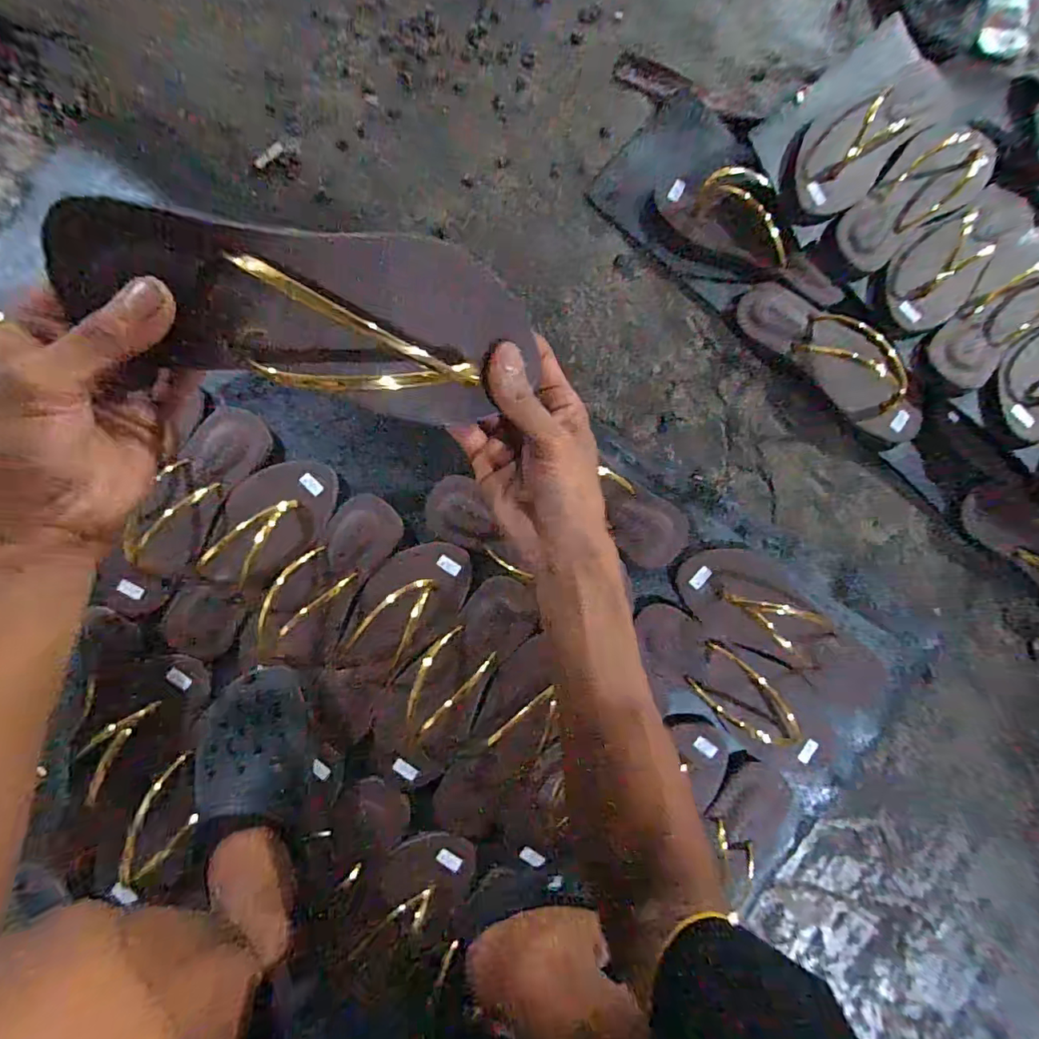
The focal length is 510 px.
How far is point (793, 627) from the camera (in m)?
0.52
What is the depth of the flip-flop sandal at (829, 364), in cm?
55.5
